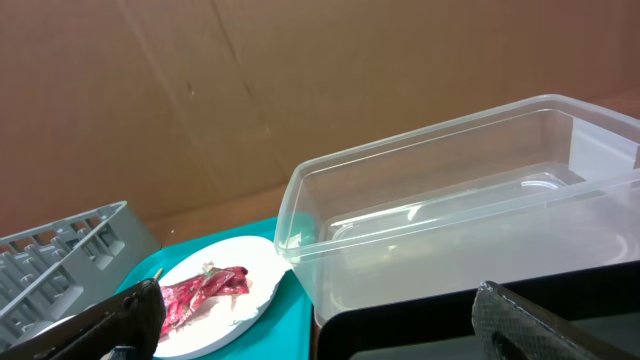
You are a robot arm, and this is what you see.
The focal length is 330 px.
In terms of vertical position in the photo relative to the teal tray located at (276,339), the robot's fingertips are further up.
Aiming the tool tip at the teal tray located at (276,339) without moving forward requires 1.6 in left and 8.1 in down.
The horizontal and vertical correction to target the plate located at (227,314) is 4.0 in left and 8.4 in down.
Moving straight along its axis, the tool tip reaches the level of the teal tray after 6.0 in.
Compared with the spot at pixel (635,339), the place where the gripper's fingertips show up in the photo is higher.
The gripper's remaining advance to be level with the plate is 7.5 in.
